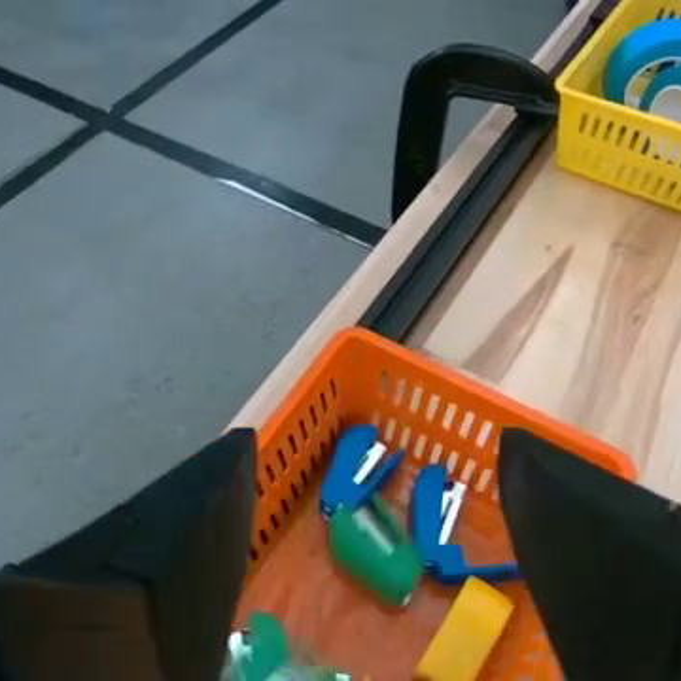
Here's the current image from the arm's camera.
- Lateral offset, tool tip to the orange bin at [341, 369]? (Unit: m)
- To be in line with the orange bin at [341, 369], the fingertips should slide 0.005 metres left.
- To get my fingers lined up with the black clamp at [445, 95], which way and how far do I move sideways? (Unit: m)
- Centering the tool tip on the black clamp at [445, 95] calls for a sideways translation of 0.065 metres right.
- camera view, up or down, to get the fingers pointed at the black clamp at [445, 95]
- In the wrist camera image, pointing straight at the black clamp at [445, 95] requires the gripper to move up.
- How far to go forward till I'm level with the black clamp at [445, 95]? (Unit: m)
- Ignoring sideways offset, the black clamp at [445, 95] is ahead of the fingertips along the gripper's axis by 0.326 metres.
